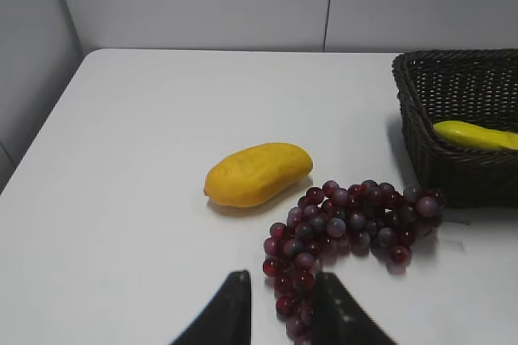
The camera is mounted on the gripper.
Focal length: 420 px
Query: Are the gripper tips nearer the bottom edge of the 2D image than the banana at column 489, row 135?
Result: Yes.
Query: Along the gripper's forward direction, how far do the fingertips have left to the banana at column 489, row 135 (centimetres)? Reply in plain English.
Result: For the fingertips to be even with the banana at column 489, row 135, the arm must advance 36.8 cm.
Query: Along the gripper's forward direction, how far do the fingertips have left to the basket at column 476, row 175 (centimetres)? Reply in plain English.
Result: For the fingertips to be even with the basket at column 476, row 175, the arm must advance 28.5 cm.
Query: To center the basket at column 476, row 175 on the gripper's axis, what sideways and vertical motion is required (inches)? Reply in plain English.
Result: The in-plane displacement from the gripper axis to the basket at column 476, row 175 amounts to 7.6 in right and 2.2 in down.
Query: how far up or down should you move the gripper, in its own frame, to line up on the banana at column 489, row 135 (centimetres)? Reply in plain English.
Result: The gripper's vertical error to the banana at column 489, row 135, expressed in its own frame, is 3.7 cm down.
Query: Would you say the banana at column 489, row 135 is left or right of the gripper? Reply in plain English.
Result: The banana at column 489, row 135 lies to the gripper's right.
